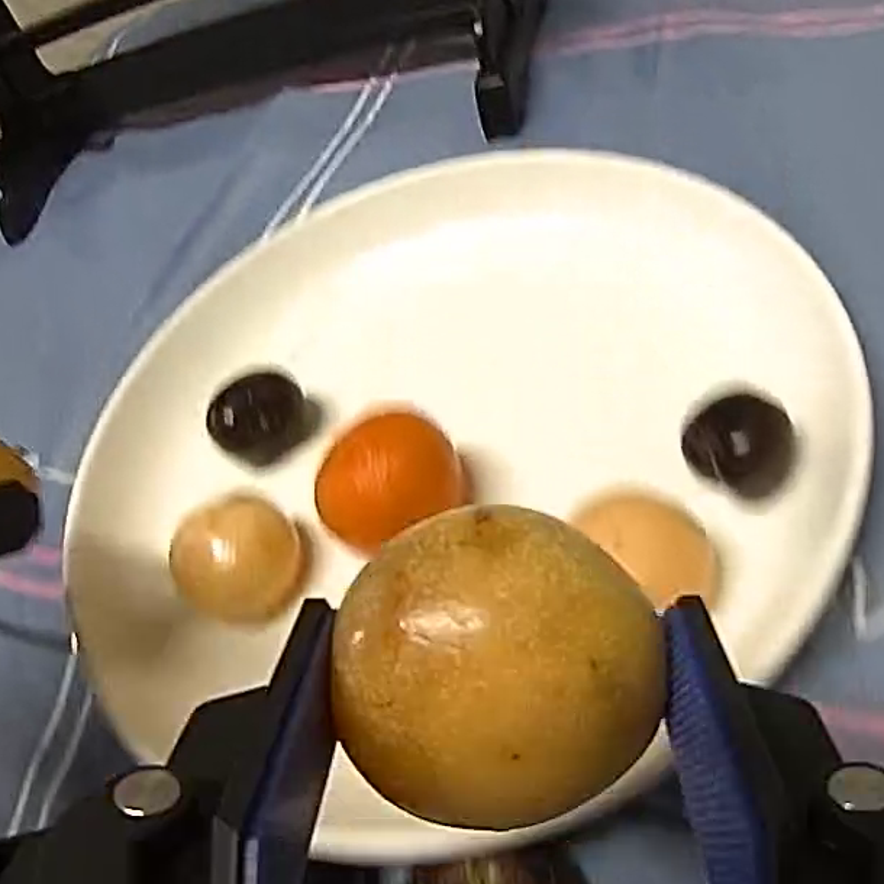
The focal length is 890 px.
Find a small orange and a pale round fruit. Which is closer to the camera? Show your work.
Small orange: at (394, 465), depth ≈ 24.7 cm
Pale round fruit: at (500, 655), depth ≈ 10.1 cm
Depths: 10.1 < 24.7
Closer to the camera: pale round fruit
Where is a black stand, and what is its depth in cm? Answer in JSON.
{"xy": [49, 119], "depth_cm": 53.8}
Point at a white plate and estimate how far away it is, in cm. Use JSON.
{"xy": [557, 303], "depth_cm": 31.6}
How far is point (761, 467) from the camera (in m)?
0.23
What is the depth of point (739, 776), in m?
0.08
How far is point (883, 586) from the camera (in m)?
0.22
